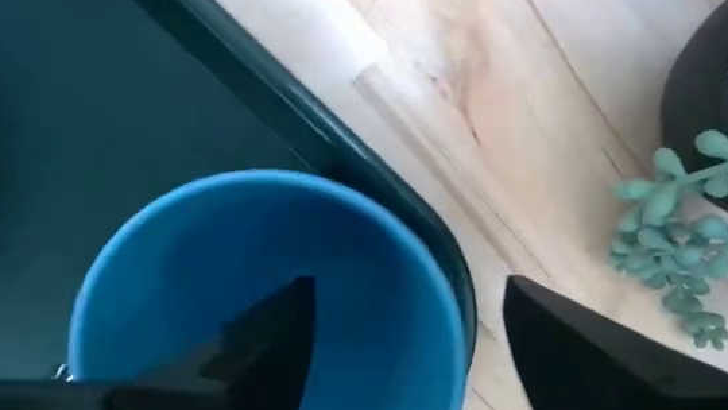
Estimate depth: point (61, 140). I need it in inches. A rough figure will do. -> 7 in.
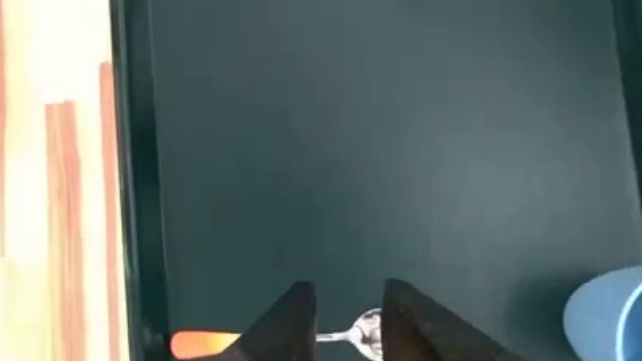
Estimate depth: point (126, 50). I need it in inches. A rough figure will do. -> 14 in.
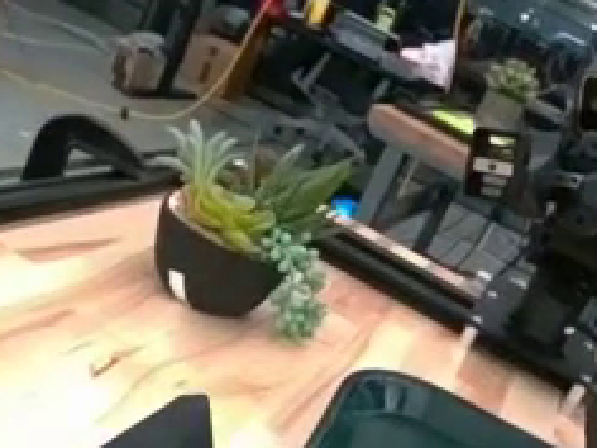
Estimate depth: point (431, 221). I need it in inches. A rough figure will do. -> 124 in.
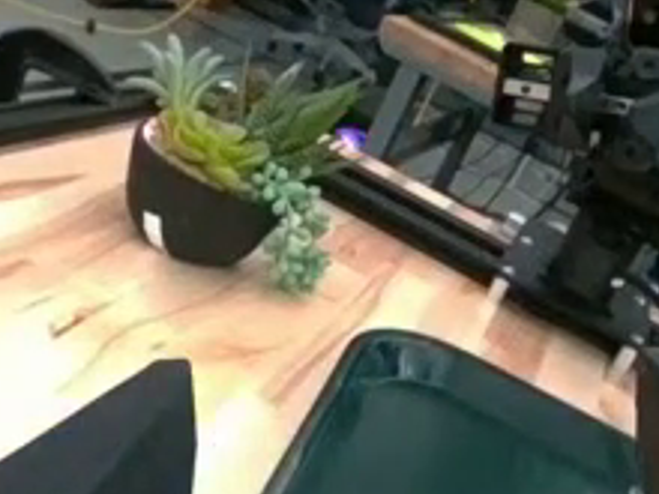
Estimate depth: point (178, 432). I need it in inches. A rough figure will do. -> 4 in.
